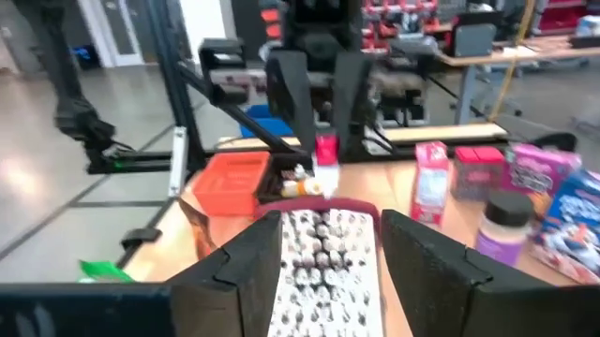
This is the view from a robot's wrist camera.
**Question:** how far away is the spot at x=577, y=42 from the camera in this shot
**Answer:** The range from the camera to the spot at x=577, y=42 is 2016 mm.

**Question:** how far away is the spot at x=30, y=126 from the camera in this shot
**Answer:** The range from the camera to the spot at x=30, y=126 is 4021 mm.

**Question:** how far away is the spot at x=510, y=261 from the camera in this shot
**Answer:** The range from the camera to the spot at x=510, y=261 is 351 mm.

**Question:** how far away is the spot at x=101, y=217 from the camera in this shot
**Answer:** The range from the camera to the spot at x=101, y=217 is 2164 mm.

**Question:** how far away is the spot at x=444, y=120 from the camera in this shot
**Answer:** The range from the camera to the spot at x=444, y=120 is 3008 mm.

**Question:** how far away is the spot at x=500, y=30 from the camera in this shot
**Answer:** The range from the camera to the spot at x=500, y=30 is 2295 mm.

